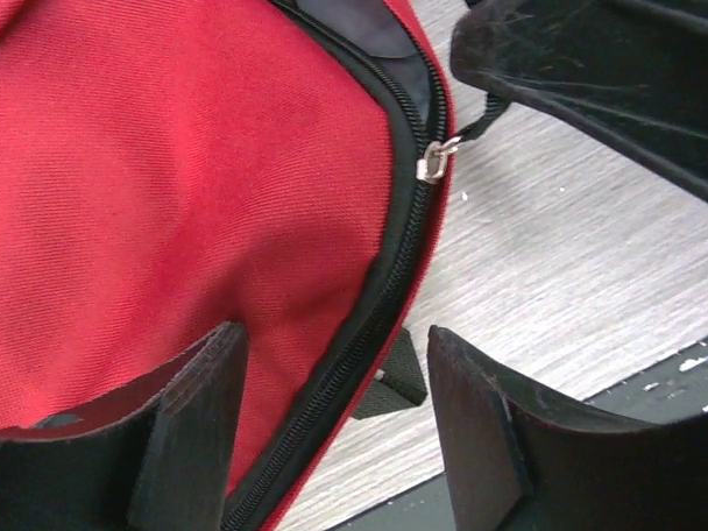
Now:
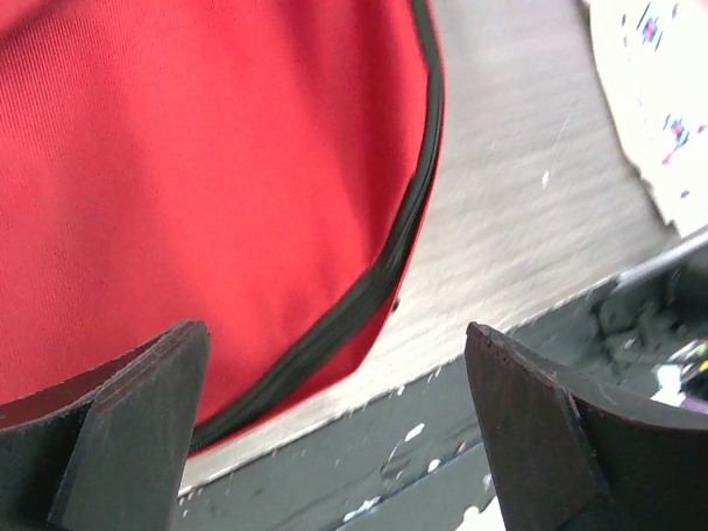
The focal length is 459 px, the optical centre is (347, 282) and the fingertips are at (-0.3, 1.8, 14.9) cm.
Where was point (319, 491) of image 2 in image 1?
out of view
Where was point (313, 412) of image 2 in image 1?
[427, 460]
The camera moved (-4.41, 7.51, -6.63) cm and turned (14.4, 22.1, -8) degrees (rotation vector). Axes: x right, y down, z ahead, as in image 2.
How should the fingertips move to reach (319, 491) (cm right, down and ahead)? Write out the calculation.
Same point in image 1: out of view, so can't triangulate
Estimated depth ≈ 27.5 cm
Right of the camera ≈ -1.7 cm
Down from the camera ≈ 12.7 cm
Offset = (right, down, depth) − fingertips = (-1.7, 12.7, 27.5) − (-0.3, 1.8, 14.9) = (-1.4, 10.9, 12.6) cm
Between the fingers? no
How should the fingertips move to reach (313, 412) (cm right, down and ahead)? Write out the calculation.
Same point in image 1: (427, 460)
Lens distortion: small
With the camera's turn undone = (427, 460) rotated by (-14.4, -22.1, 8) degrees = (206, 615)
Shift in y = 615 − 412 = 203 px
Pixels from centre = 615 − 282 = 333 px
Depth = (focal length × move down − pixels from centre × move ahead) / shift = (459 × 7.51 − 333 × (-6.63)) / 203 = (3447.09 − (-2207.79)) / 203 = 5654.88 / 203 = 27.9 cm
Right of the camera = (x − centre x) × depth / focal length = (313 − 347) × 27.9 / 459 = -2.1 cm
Down from the camera = (y − centre y) × depth / focal length = (412 − 282) × 27.9 / 459 = 7.9 cm
Offset = (right, down, depth) − fingertips = (-2.1, 7.9, 27.9) − (-0.3, 1.8, 14.9) = (-1.8, 6.1, 13.0) cm
Between the fingers? no
